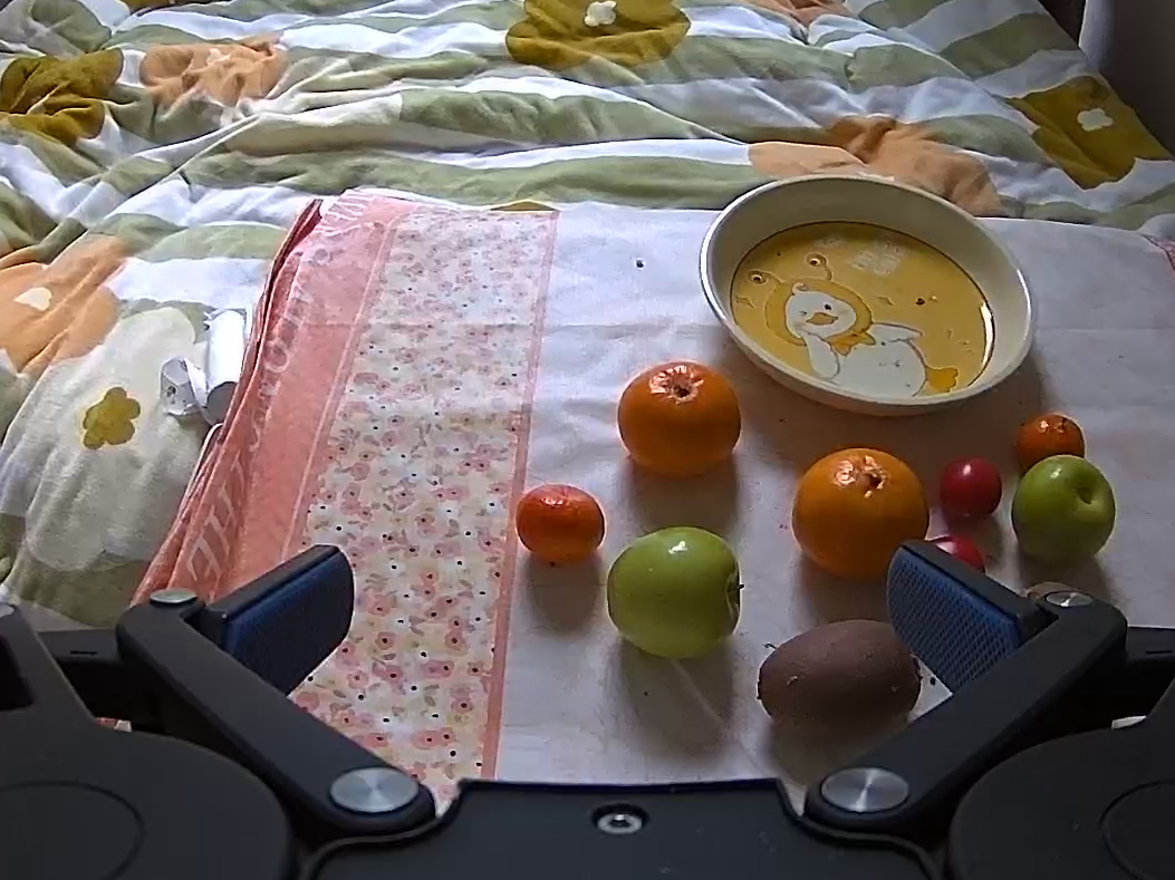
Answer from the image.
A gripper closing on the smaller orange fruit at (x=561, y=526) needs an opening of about 39 mm.
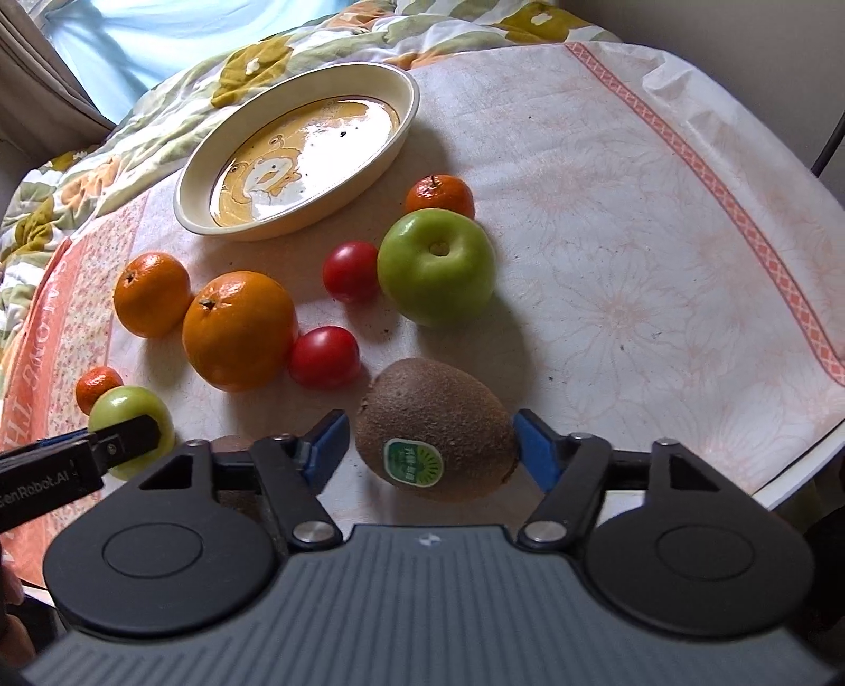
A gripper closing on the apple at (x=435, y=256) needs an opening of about 49 mm.
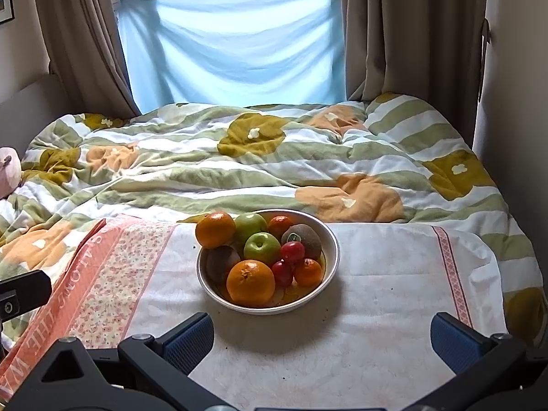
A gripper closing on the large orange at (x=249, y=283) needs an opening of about 61 mm.
